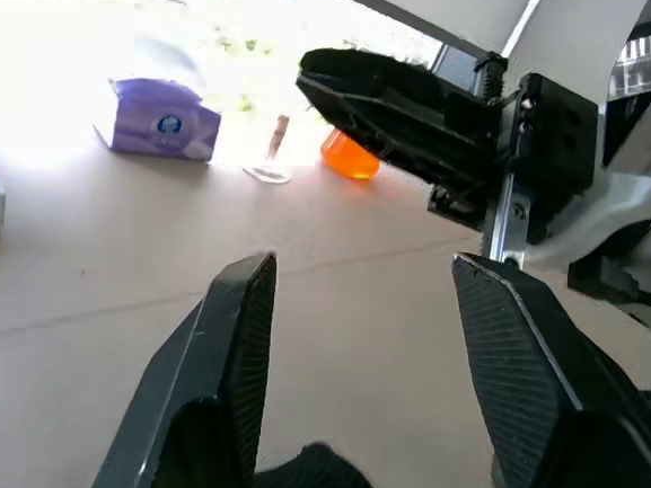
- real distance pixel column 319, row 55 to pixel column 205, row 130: 15 in
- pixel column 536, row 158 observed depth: 6 in
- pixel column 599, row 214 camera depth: 6 in
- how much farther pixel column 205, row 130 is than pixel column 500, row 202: 14 in
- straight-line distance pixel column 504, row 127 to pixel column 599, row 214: 2 in
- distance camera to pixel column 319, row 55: 6 in
